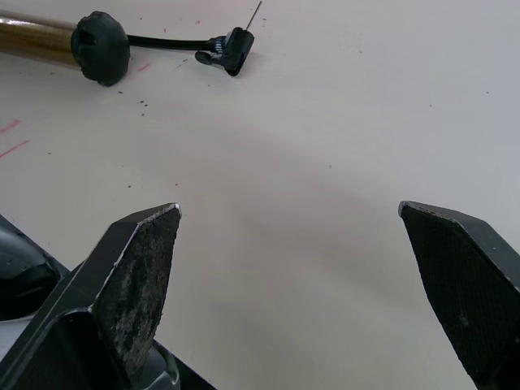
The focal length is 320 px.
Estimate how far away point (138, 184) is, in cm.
18.6
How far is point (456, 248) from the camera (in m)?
0.073
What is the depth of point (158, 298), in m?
0.081
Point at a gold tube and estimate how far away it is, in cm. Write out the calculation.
Position in the image: (26, 36)
Opposite edges: (35, 56), (42, 18)
Size in the image = √((42 − 35)² + (56 − 18)²) = 39 px
Real size ≈ 2.8 cm
Distance from the camera = focal length × real size / size in the image = 320 × 2.8 / 39 = 23.0 cm
